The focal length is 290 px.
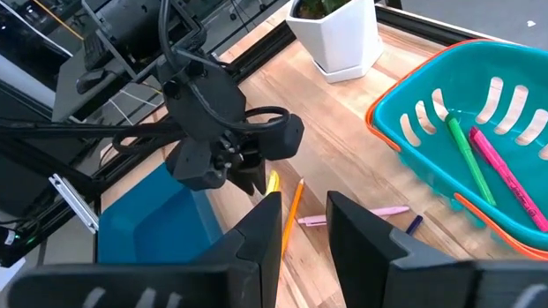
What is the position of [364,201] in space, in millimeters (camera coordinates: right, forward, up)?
(121, 382, -64)

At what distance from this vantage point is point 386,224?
77 mm

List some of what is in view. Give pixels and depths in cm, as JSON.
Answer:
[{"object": "pink pen", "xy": [509, 175], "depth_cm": 30.6}, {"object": "green pen", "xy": [469, 162], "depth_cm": 33.4}]

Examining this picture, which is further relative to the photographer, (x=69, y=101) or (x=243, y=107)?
(x=69, y=101)

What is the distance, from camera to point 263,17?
2.969m

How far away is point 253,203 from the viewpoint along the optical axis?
1.535 ft

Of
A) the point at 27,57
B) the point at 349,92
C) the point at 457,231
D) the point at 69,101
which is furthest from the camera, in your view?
the point at 27,57

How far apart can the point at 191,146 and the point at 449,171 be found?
0.314m

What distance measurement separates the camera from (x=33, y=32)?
9.942ft

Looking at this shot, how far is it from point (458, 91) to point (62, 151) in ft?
10.614

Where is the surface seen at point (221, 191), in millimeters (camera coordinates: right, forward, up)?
(-95, 516, -68)

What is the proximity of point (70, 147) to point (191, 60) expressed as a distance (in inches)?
121.62

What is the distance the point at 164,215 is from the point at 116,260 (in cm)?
10.8

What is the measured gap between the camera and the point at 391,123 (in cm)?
35.2

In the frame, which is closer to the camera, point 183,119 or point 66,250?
point 183,119

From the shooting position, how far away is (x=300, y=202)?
0.427 meters

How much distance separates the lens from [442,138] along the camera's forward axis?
0.375 meters

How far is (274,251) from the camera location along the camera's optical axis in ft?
0.250
